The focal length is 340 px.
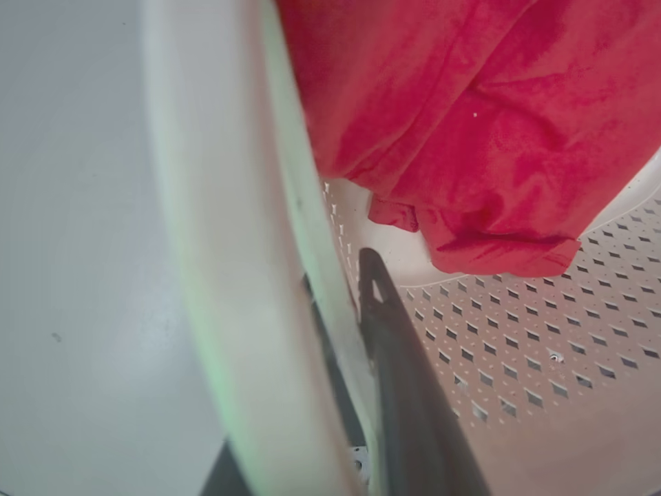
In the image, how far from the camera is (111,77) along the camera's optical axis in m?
0.362

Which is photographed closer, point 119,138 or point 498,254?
point 498,254

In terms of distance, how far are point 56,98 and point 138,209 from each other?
14.8 cm

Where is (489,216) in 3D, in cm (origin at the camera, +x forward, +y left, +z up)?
(20.9, -10.2, 2.0)

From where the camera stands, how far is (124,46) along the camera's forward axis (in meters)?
0.353

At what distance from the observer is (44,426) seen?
0.395 meters

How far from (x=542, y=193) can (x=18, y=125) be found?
0.512 meters

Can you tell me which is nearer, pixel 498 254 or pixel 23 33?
pixel 498 254

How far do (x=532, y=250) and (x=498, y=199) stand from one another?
0.164ft

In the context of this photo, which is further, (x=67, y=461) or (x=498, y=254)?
(x=67, y=461)

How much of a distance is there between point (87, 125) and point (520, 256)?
449mm

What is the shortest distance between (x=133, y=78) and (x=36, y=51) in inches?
3.89

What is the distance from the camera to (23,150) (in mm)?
379

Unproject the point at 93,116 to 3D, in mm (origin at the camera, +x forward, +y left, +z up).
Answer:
(374, 260, 144)

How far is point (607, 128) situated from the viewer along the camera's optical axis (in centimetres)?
16.6

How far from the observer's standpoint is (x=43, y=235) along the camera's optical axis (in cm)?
37.9

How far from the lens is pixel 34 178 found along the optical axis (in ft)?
1.269

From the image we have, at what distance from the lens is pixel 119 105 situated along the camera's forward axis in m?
0.373

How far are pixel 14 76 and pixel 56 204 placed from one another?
0.139 metres

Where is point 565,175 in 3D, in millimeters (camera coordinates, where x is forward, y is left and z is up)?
(190, -142, 44)

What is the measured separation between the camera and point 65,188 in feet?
1.270
